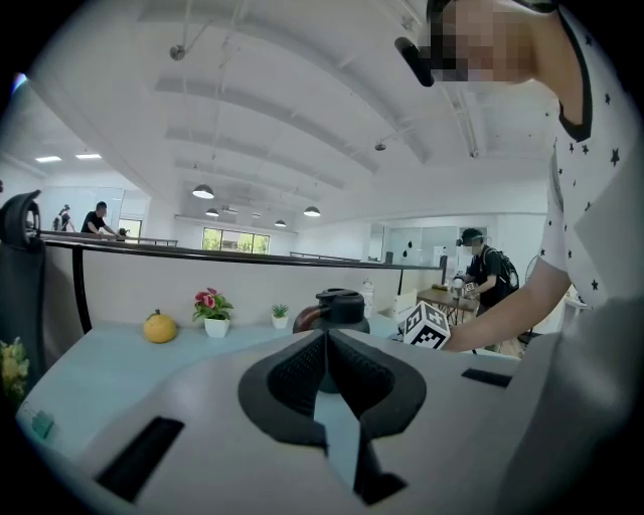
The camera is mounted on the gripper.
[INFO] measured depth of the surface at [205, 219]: 468.1 cm
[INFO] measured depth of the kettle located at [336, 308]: 27.9 cm
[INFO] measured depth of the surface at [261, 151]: 348.4 cm
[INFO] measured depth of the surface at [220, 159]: 342.4 cm
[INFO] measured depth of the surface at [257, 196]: 538.1 cm
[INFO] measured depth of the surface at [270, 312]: 56.6 cm
